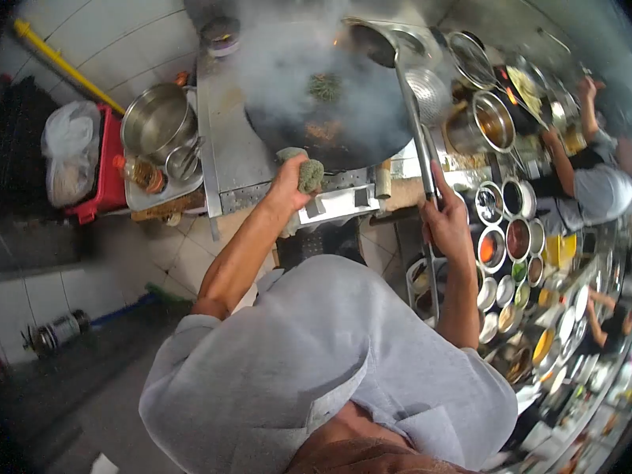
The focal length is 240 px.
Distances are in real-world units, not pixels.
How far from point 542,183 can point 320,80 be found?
1154 mm

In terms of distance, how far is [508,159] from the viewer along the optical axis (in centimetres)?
78.7

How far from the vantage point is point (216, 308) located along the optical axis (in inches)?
15.01

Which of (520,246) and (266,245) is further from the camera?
(520,246)

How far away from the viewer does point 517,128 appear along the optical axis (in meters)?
0.827

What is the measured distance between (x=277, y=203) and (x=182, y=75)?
112.4cm

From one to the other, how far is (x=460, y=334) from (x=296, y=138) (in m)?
0.566

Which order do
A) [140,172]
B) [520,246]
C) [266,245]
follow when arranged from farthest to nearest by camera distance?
[520,246], [140,172], [266,245]

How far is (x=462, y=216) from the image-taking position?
328 mm

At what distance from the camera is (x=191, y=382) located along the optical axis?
177mm

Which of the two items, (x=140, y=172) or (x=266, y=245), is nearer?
(x=266, y=245)

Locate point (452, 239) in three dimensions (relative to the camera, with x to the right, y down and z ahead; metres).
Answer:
(0.206, 0.006, 0.327)

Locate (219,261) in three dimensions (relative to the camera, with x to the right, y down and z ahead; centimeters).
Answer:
(-17.1, 4.4, 40.7)

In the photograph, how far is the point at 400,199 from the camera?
738mm

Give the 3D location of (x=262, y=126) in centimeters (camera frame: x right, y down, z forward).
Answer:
(-13.1, -26.8, 53.6)

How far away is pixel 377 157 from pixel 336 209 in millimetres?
248

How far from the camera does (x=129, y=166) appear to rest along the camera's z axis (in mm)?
523

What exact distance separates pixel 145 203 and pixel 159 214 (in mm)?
68

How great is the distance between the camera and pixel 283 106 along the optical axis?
0.544 metres

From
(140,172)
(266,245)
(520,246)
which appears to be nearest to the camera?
(266,245)

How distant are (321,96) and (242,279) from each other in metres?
0.529

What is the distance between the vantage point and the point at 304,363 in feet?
0.696
